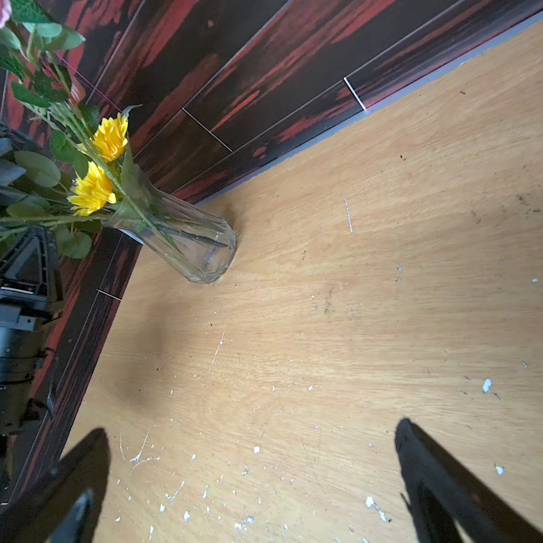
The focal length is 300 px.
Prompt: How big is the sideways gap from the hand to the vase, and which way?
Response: Close to 0.083 metres left.

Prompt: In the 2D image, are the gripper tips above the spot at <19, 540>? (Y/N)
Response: Y.

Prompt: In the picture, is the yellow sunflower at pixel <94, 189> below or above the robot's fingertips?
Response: The yellow sunflower at pixel <94, 189> appears above the robot's fingertips in the picture.

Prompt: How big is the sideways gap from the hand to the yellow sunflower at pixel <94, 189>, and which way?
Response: Close to 0.191 metres left.

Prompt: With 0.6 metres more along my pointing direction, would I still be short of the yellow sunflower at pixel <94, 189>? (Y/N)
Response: N

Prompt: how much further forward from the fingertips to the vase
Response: 0.354 metres in the pointing direction.

